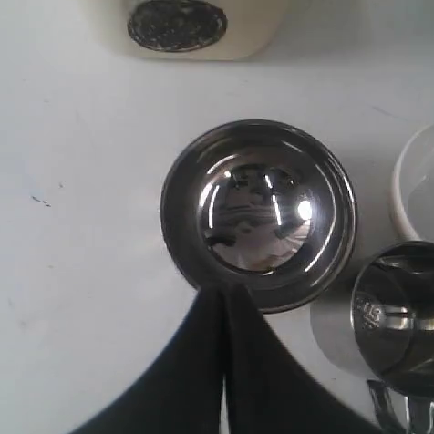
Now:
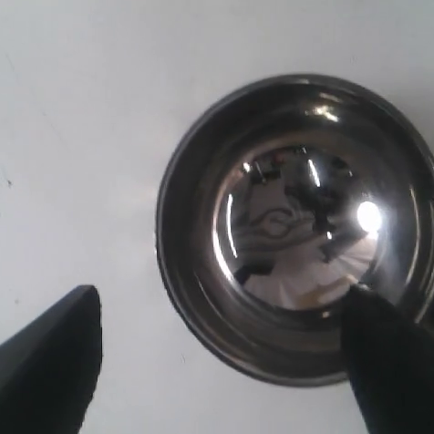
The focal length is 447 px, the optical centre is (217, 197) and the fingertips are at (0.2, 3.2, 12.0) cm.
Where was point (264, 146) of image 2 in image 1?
[238, 160]
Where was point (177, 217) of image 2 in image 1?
[176, 197]
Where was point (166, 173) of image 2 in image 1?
[172, 168]
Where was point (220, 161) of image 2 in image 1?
[209, 168]
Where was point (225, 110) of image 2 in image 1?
[215, 136]
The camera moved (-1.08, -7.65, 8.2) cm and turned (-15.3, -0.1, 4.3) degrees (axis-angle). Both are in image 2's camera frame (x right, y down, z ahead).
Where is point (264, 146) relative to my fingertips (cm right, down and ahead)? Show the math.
In image 1: (238, 160)
Lens distortion: small
With the camera's turn undone = (238, 160) rotated by (15.3, 0.1, -4.3) degrees = (232, 32)
Disparity in y = 32 - 146 = -114 px
Pixels from centre = 32 - 197 = -165 px
Depth = (focal length * move down - pixels from centre * move ahead) / disparity = (447 * (-7.65) - (-165) * 8.2) / (-114) = (-3419.55 - (-1353)) / (-114) = -2066.55 / (-114) = 18.1 cm
Right of the camera = (x - centre x) * depth / focal length = (264 - 217) * 18.1 / 447 = 1.9 cm
Down from the camera = (y - centre y) * depth / focal length = (146 - 197) * 18.1 / 447 = -2.1 cm
From the fingertips = (right, down, depth) - fingertips = (1.9, -2.1, 18.1) - (0.2, 3.2, 12.0) = (1.7, -5.3, 6.1) cm
Between the fingers? no
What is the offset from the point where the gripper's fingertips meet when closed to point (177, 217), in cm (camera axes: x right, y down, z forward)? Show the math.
In image 1: (176, 197)
Lens distortion: small
With the camera's turn undone = (176, 197) rotated by (15.3, 0.1, -4.3) degrees = (171, 78)
Disparity in y = 78 - 217 = -139 px
Pixels from centre = 78 - 197 = -119 px
Depth = (focal length * move down - pixels from centre * move ahead) / disparity = (447 * (-7.65) - (-119) * 8.2) / (-139) = (-3419.55 - (-975.8)) / (-139) = -2443.75 / (-139) = 17.6 cm
Right of the camera = (x - centre x) * depth / focal length = (177 - 217) * 17.6 / 447 = -1.6 cm
Down from the camera = (y - centre y) * depth / focal length = (217 - 197) * 17.6 / 447 = 0.8 cm
From the fingertips = (right, down, depth) - fingertips = (-1.6, 0.8, 17.6) - (0.2, 3.2, 12.0) = (-1.8, -2.4, 5.6) cm
Between the fingers? no
